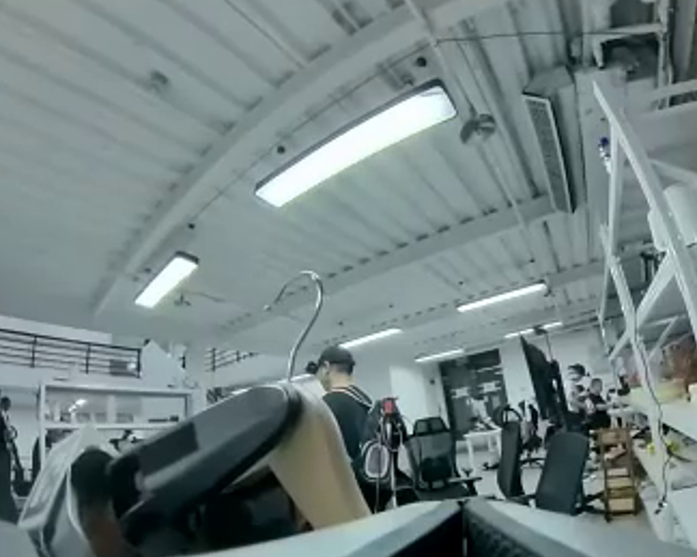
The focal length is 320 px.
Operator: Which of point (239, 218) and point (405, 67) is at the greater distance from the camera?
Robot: Point (239, 218).
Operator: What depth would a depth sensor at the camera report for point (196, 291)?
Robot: 4.08 m.
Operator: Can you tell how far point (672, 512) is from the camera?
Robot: 0.72 m.
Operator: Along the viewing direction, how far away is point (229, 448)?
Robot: 0.15 m.
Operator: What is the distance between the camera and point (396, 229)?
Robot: 3.14 m.
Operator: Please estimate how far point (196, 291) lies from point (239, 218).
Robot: 1.62 m.
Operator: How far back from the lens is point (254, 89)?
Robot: 1.82 m.
